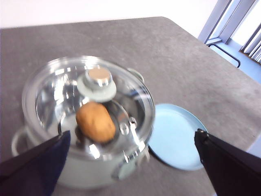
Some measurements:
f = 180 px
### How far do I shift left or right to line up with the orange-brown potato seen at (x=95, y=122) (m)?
0.076 meters to the left

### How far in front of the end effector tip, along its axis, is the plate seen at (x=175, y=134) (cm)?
34.3 centimeters

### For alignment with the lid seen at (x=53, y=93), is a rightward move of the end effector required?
no

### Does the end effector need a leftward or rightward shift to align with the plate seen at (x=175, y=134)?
right

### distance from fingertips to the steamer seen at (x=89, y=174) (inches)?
8.6 inches

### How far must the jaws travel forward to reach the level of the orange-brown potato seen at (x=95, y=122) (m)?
0.213 meters

